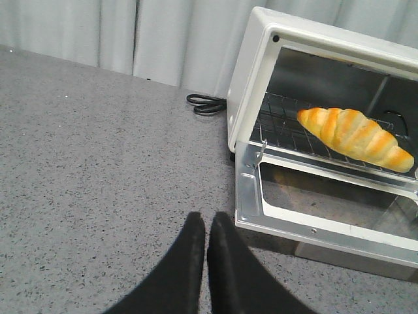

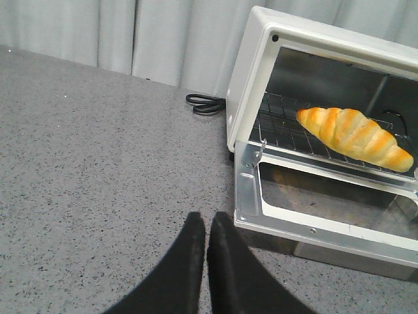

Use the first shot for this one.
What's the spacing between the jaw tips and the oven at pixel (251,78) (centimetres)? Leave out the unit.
32.0

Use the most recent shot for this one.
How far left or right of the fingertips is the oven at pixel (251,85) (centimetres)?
5.9 to the right

